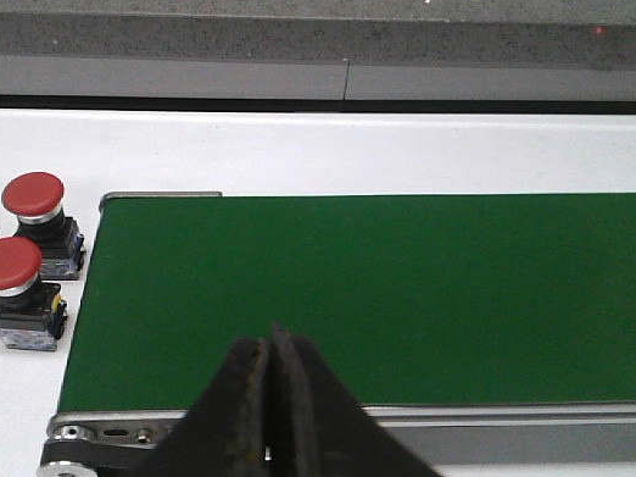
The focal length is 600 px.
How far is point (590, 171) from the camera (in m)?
0.517
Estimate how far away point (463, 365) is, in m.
0.309
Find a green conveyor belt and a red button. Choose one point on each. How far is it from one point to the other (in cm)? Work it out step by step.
Green conveyor belt: at (434, 299), depth ≈ 33.7 cm
Red button: at (34, 193), depth ≈ 38.1 cm
Difference across the image ≈ 25.0 cm
Depth difference = 38.1 - 33.7 = 4.4 cm
Distance = √(difference across the image² + depth difference²) = √(25.0² + 4.4²) = 25.4 cm
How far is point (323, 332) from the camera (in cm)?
32.2
